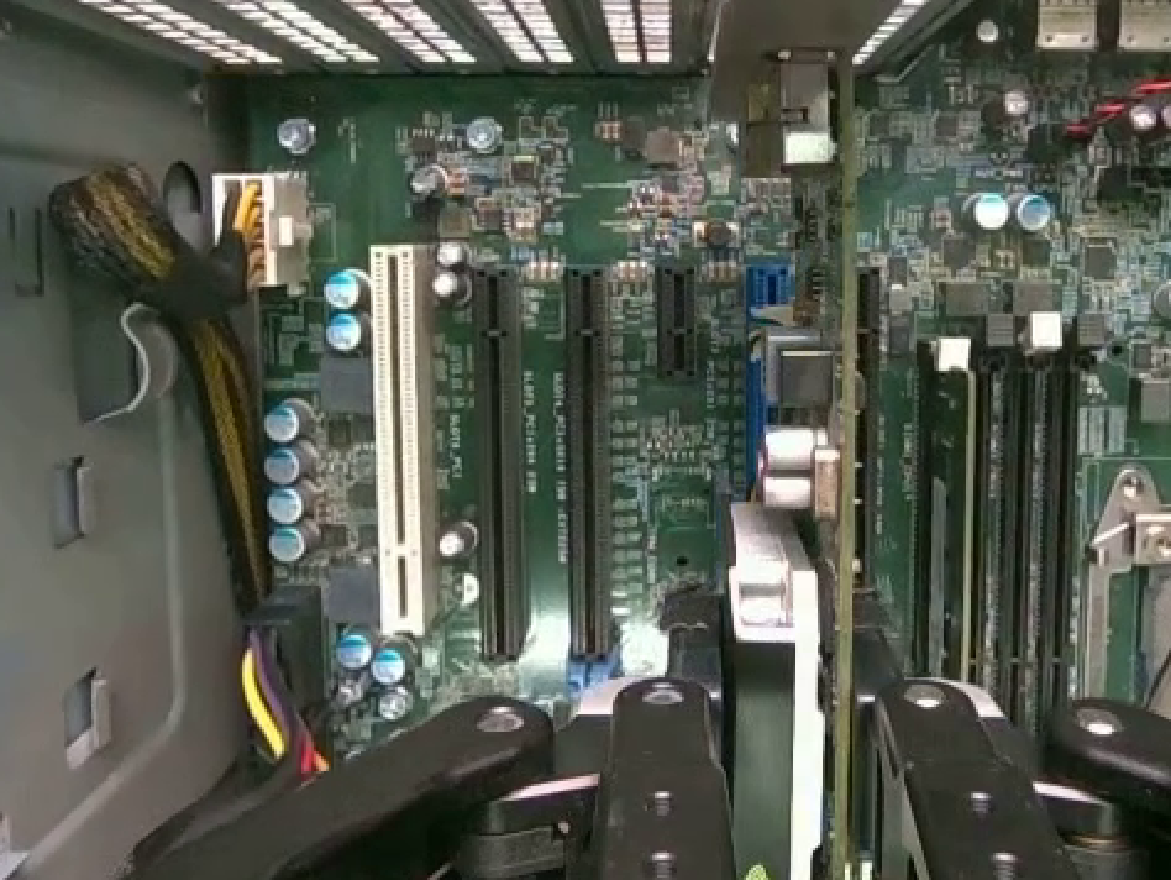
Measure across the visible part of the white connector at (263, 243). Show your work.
True span ≈ 2.3 cm
Opposite edges: (263, 174), (263, 287)
Span in pixels = 287 − 174 = 113 px
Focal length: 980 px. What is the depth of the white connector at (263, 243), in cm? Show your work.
Depth = focal length × true span / span in pixels = 980 × 2.3 / 113 = 19.9 cm
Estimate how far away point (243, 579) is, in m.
0.221
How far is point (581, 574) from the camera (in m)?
0.224
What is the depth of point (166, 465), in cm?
19.6
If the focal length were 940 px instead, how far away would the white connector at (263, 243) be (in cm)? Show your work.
Depth = focal length × true span / span in pixels = 940 × 2.3 / 113 = 19.1 cm
